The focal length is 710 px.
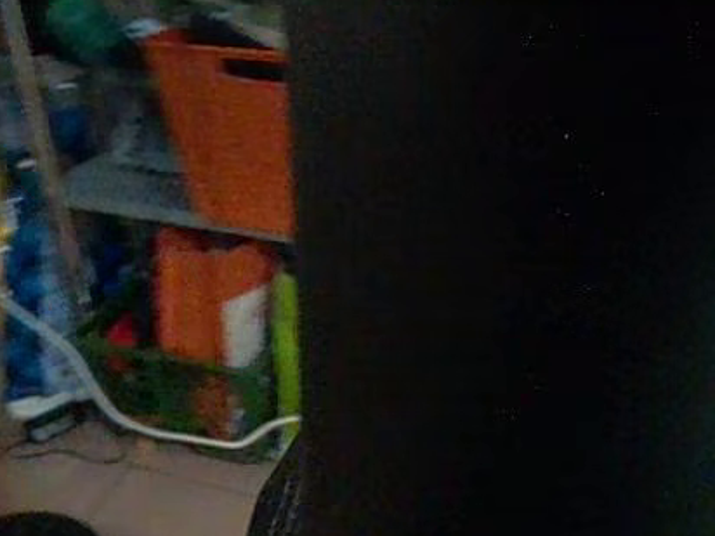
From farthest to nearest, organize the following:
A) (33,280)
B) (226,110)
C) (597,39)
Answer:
(33,280)
(226,110)
(597,39)

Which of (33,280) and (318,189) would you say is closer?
(318,189)

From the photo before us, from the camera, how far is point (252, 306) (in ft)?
2.850

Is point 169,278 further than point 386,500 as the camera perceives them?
Yes

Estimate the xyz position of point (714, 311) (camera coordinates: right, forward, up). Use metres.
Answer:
(0.029, 0.055, -0.003)

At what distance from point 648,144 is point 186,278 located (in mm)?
832

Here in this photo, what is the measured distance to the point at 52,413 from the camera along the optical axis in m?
1.087

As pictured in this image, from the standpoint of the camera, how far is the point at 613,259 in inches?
2.20

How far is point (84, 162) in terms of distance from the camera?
0.944 metres

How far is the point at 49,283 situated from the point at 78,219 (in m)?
0.128

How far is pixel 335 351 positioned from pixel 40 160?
2.935ft

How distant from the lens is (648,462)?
59 mm

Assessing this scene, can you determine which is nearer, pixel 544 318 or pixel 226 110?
pixel 544 318

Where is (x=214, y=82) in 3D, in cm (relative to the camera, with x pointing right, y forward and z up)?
(-13.8, 69.9, 18.0)

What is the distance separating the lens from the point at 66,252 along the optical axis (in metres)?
0.925

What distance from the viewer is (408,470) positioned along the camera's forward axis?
63 mm

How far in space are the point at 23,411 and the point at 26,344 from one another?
117 mm

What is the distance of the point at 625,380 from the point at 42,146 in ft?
2.977

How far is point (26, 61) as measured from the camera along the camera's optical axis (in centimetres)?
81.6

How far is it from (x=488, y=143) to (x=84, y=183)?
918 mm

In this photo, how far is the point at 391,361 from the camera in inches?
2.40

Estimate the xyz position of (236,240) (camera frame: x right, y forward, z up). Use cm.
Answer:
(-14.3, 84.9, 3.3)

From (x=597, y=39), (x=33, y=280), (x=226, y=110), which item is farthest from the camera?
(x=33, y=280)
